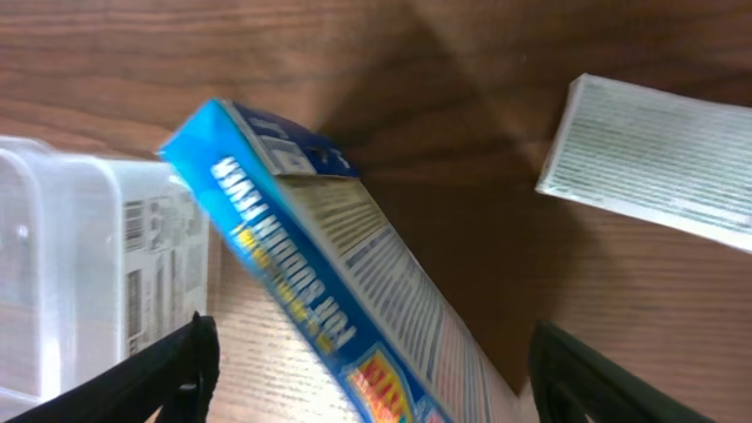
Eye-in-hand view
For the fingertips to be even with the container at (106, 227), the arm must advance 2.7 inches.
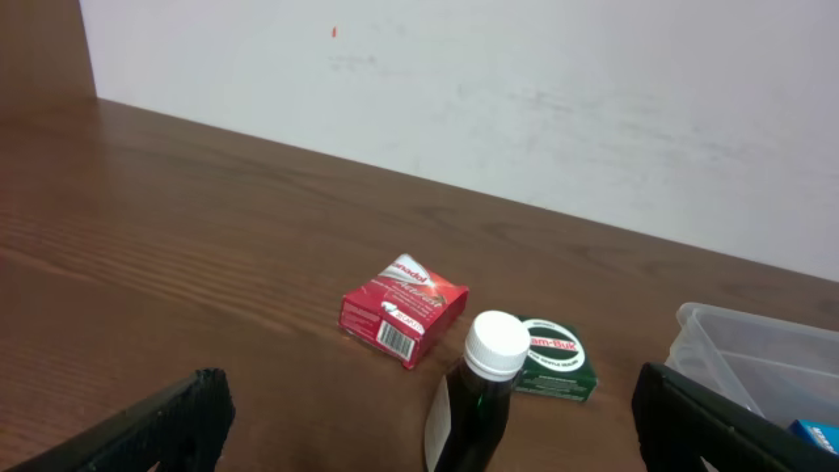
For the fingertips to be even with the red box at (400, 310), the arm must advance 7.5 inches.
